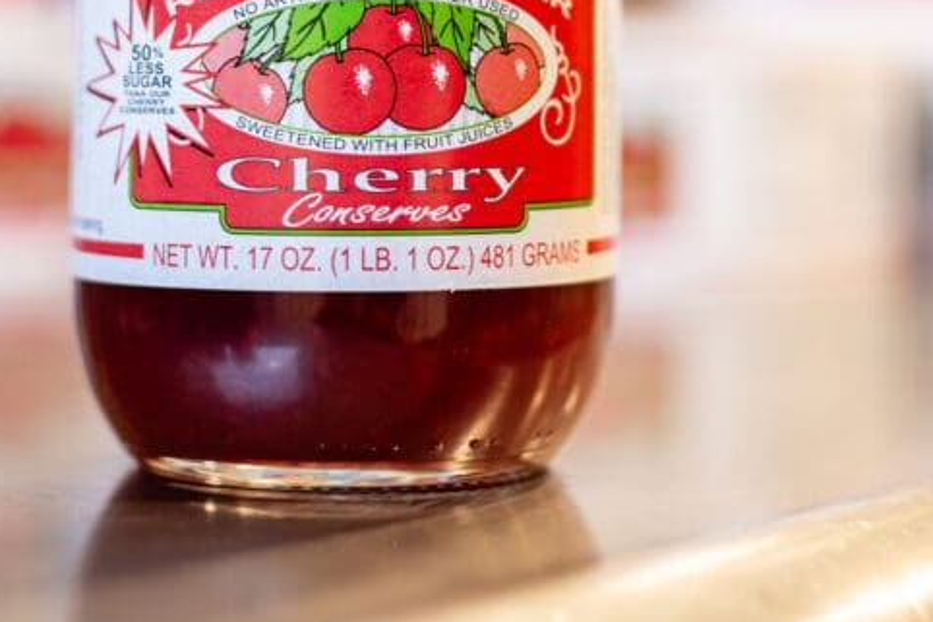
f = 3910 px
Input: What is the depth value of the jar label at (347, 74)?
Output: Along the camera's viewing axis, the jar label at (347, 74) is 543 mm out.
